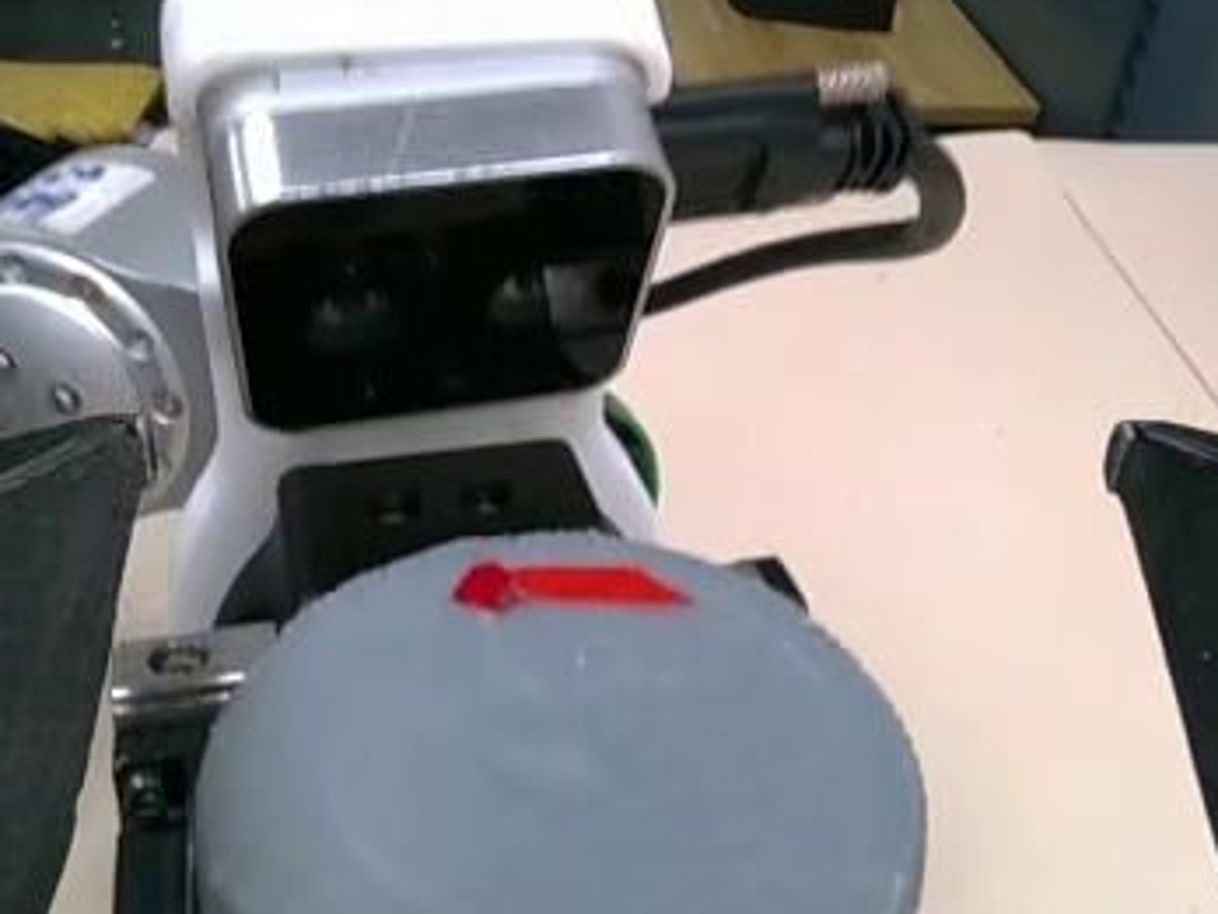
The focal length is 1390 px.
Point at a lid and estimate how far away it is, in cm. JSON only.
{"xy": [565, 852], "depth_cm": 7.4}
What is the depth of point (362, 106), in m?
0.120
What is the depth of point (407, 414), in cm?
14.9
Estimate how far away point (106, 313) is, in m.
0.234
